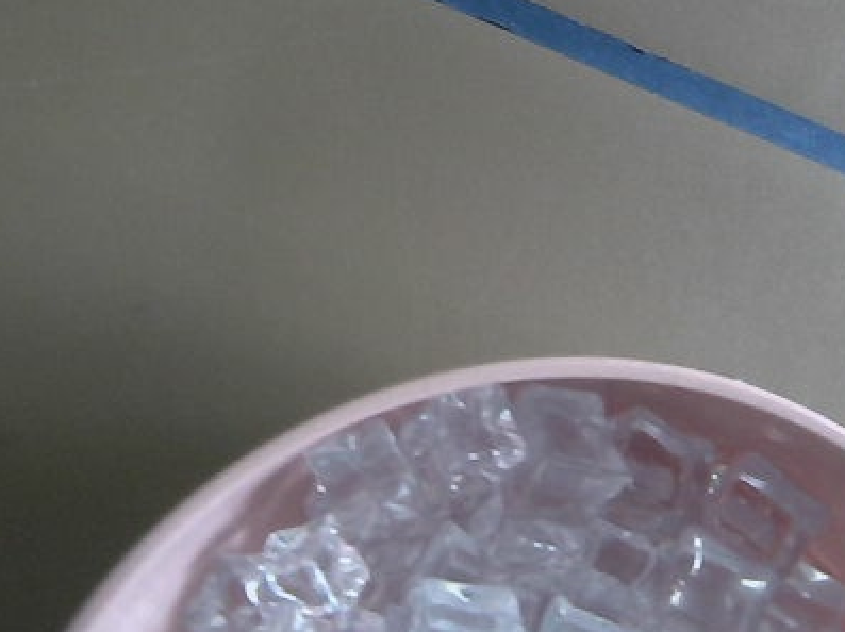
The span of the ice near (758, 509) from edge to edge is 20 mm.
